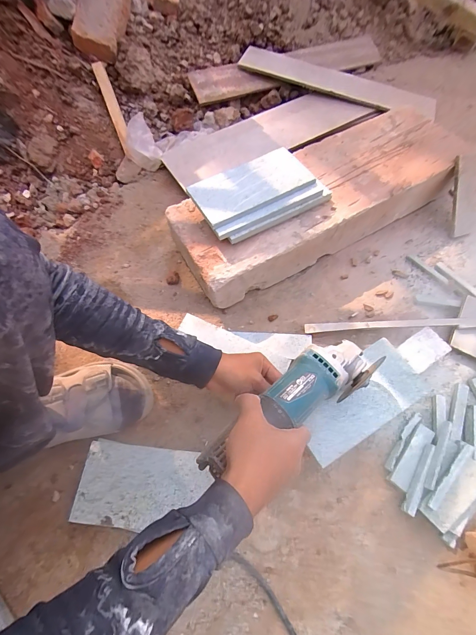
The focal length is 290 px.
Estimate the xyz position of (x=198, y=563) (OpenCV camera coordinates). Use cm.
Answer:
(-2.8, 17.3, 20.5)

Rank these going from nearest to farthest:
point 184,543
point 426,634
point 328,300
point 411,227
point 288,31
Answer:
point 184,543 → point 426,634 → point 328,300 → point 411,227 → point 288,31

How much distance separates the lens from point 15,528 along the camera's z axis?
0.413 m

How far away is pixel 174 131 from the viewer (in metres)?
0.791

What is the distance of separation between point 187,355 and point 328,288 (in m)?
0.323

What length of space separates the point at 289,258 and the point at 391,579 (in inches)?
18.65

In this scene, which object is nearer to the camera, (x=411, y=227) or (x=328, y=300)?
(x=328, y=300)

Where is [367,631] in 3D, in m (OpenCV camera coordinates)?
(0.156, 0.378, 0.352)

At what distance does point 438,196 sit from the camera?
2.144ft

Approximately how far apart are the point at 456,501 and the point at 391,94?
0.965m

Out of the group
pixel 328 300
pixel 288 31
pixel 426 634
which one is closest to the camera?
pixel 426 634

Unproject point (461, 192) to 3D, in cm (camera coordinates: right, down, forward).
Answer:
(45.0, -25.2, 58.5)

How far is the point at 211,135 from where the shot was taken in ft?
2.530

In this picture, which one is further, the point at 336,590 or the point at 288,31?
the point at 288,31

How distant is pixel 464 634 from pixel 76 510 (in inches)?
19.95

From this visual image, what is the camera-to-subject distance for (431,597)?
0.366m

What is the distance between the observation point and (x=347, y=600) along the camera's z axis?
365 millimetres

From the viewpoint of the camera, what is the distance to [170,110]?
79.0cm

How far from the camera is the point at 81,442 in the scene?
46.0 centimetres

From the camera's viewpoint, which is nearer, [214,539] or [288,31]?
[214,539]

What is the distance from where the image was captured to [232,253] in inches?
19.08

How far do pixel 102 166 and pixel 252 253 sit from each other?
1.699 ft

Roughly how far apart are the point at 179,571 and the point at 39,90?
95.8 cm
